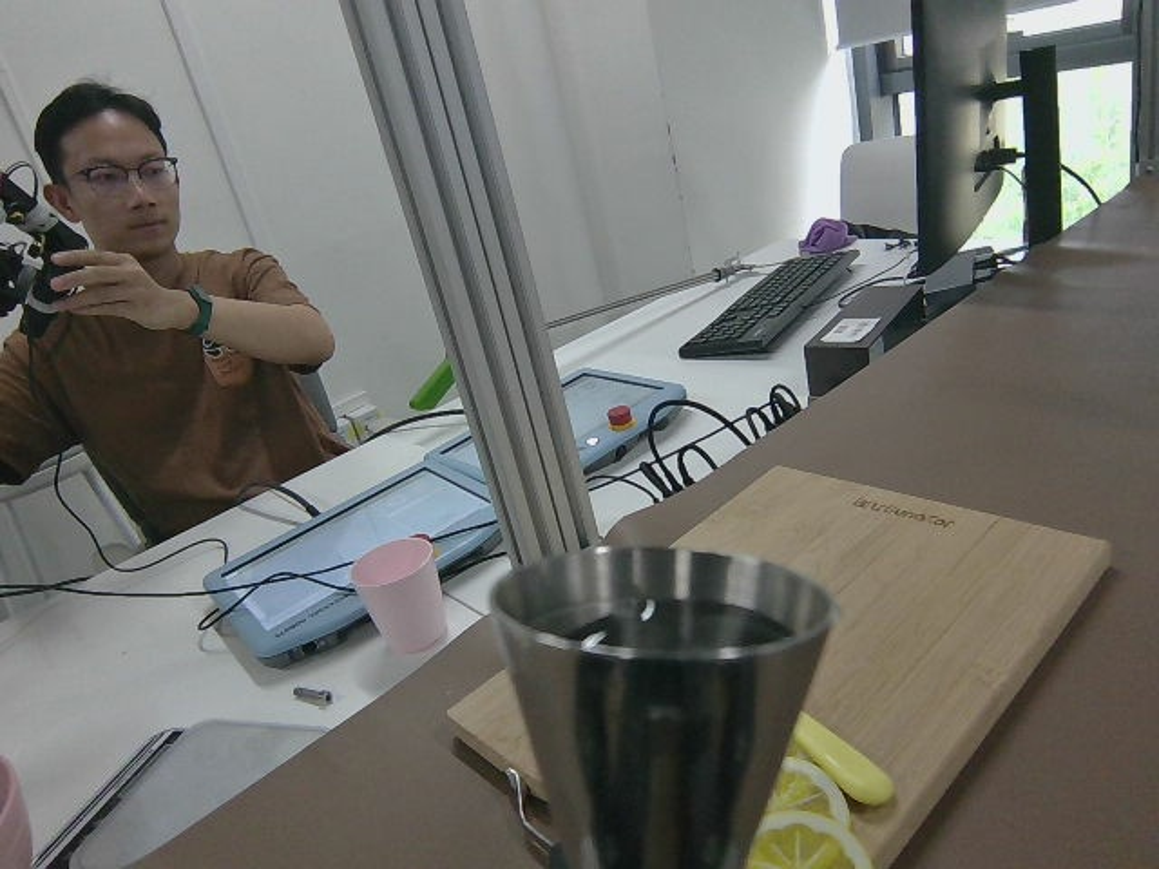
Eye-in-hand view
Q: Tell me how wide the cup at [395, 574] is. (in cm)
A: ~7 centimetres
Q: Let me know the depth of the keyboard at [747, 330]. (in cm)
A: ~125 centimetres
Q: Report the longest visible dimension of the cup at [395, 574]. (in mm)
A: ~101 millimetres
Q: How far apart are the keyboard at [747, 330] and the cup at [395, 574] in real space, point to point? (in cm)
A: ~70 centimetres
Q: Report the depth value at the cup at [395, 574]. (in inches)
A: ~30 inches
